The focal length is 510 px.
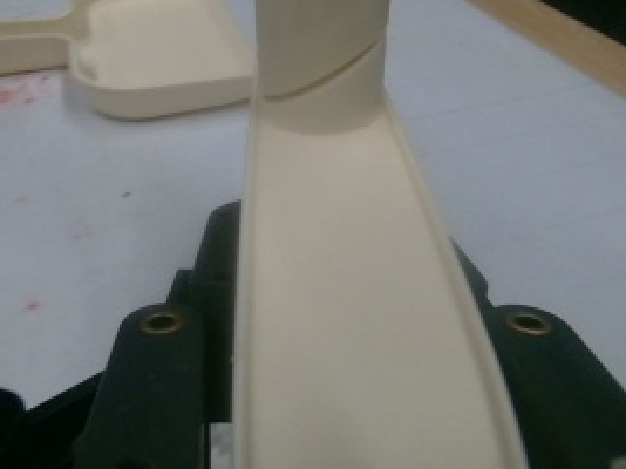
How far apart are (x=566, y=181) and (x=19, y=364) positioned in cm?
23.3

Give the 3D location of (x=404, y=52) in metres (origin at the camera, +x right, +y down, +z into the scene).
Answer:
(0.057, -0.115, 0.324)

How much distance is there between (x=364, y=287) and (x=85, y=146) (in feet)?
0.66

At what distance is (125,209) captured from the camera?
206mm

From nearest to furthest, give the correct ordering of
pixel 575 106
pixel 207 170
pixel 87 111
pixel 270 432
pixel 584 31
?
pixel 270 432, pixel 207 170, pixel 87 111, pixel 575 106, pixel 584 31

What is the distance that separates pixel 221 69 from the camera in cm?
29.3

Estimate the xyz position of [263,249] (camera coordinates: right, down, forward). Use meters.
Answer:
(-0.008, 0.003, 0.085)

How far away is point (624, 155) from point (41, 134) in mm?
285

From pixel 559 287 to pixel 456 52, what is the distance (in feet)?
0.62

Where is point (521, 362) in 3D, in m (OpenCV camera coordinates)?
(0.027, 0.016, 0.067)

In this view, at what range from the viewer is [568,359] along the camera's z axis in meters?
0.07

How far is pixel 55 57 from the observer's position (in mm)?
281

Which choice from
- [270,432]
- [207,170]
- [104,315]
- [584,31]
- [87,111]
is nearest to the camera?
[270,432]

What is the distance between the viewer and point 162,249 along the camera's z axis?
0.631 feet

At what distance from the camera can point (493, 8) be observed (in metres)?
0.42

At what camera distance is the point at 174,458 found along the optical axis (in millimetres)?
50

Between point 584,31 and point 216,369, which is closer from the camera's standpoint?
point 216,369

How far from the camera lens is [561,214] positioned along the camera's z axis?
0.731 feet

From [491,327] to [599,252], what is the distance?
159mm

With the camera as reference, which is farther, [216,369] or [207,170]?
[207,170]

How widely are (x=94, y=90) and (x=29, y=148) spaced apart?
0.138 feet

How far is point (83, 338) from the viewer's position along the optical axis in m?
0.16
